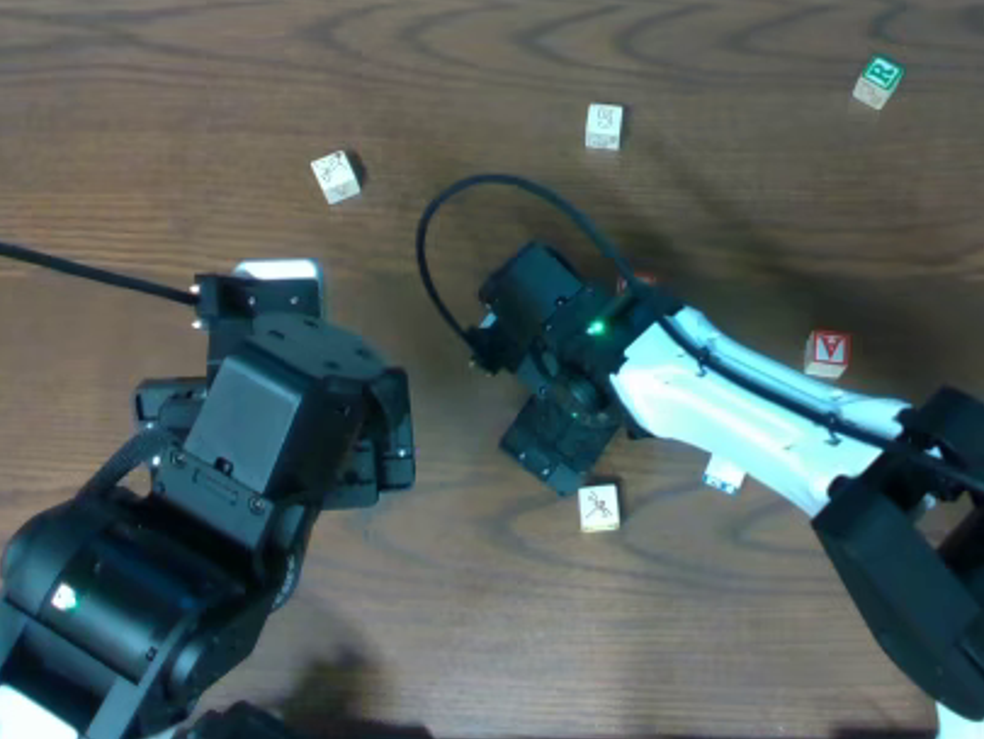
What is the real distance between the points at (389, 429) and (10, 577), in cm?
22.0
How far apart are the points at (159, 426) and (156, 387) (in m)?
0.02
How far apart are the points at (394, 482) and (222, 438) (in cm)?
17.5
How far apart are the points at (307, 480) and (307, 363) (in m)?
0.05
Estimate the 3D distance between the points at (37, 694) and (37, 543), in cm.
5.2
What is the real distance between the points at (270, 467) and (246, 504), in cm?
1.8
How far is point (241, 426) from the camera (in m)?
0.42
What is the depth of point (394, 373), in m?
0.58
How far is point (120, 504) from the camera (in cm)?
41.9
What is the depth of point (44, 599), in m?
0.39
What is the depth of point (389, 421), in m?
0.58
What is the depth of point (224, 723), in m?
0.69
